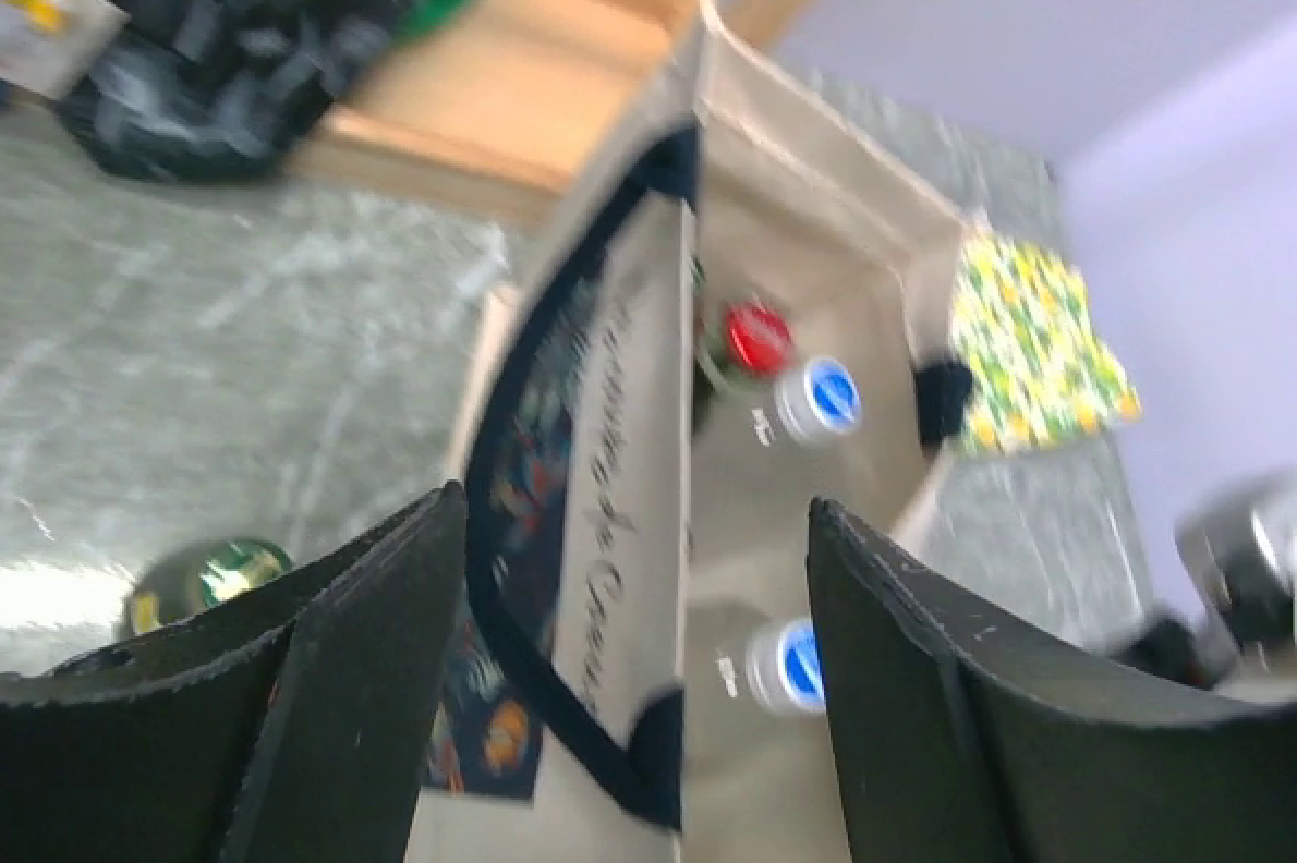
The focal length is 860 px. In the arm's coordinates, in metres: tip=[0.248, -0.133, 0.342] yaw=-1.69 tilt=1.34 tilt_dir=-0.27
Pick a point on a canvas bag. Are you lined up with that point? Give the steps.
Canvas bag: at (550, 824)
Where the gripper would land if it went straight down: (300, 680)
Gap right in the image ≈ 0.050 m
Gap up in the image ≈ -0.055 m
Image right, in the arm's axes = (cos(yaw), sin(yaw)) = (cos(-1.69), sin(-1.69)) = (-0.119, -0.993)
Image up, in the arm's axes = (-sin(yaw), cos(yaw)) = (0.993, -0.119)
Move = gap right · image right + gap up · image up = 0.050 · (-0.119, -0.993) + (-0.055) · (0.993, -0.119) = (-0.061, -0.043) m
Goal = tip + move = (0.248, -0.133) + (-0.061, -0.043) = (0.187, -0.176) m
Length of the move = √((-0.061)² + (-0.043)²) = 0.075 m
Lined up (within 0.02 m)? 0.075 ≥ 0.02, so no
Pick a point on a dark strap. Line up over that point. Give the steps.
Dark strap: at (637, 774)
Where the gripper would land if it went straight down: (300, 680)
Gap right in the image ≈ 0.052 m
Gap up in the image ≈ -0.041 m
Image right, in the arm's axes = (cos(yaw), sin(yaw)) = (cos(-1.69), sin(-1.69)) = (-0.119, -0.993)
Image up, in the arm's axes = (-sin(yaw), cos(yaw)) = (0.993, -0.119)
Move = gap right · image right + gap up · image up = 0.052 · (-0.119, -0.993) + (-0.041) · (0.993, -0.119) = (-0.047, -0.047) m
Goal = tip + move = (0.248, -0.133) + (-0.047, -0.047) = (0.201, -0.180) m
Length of the move = √((-0.047)² + (-0.047)²) = 0.066 m
Already lined up (within 0.02 m)? 0.066 ≥ 0.02, so no
